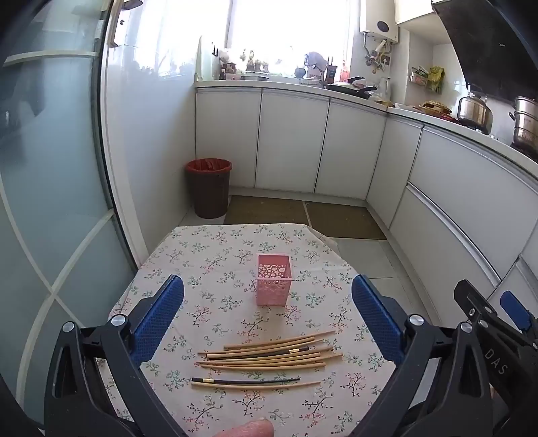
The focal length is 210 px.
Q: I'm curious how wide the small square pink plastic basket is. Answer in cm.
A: approx. 7 centimetres
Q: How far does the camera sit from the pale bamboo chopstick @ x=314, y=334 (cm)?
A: approx. 39 centimetres
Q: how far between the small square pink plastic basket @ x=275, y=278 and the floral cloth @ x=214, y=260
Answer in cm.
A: approx. 23 centimetres
